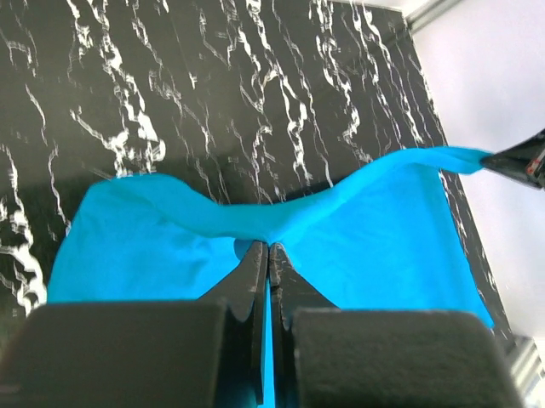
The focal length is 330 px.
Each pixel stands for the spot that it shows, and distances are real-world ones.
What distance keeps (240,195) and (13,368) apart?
358 millimetres

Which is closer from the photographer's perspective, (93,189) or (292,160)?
(93,189)

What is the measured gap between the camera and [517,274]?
67.9cm

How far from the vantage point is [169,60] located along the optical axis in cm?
37.0

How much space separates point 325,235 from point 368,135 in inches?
7.79

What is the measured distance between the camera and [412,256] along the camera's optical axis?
20.91 inches

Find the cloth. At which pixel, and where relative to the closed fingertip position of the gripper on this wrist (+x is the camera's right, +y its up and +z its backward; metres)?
(153,246), offset (-0.112, -0.018, -0.164)

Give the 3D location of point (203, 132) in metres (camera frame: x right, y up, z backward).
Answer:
(-0.080, 0.085, -0.377)

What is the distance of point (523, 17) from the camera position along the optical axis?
1.910ft

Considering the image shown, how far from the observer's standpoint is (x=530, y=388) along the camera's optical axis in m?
0.65

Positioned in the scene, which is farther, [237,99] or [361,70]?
[361,70]

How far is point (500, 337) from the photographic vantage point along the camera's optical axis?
638 millimetres

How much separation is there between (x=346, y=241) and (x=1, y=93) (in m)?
0.40

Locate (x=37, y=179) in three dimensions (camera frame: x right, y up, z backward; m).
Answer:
(-0.203, 0.024, -0.283)

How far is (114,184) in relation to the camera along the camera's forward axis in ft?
1.02

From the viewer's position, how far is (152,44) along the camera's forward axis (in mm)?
363

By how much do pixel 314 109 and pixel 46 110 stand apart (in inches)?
12.85

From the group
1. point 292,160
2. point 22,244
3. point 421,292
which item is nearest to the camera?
point 22,244
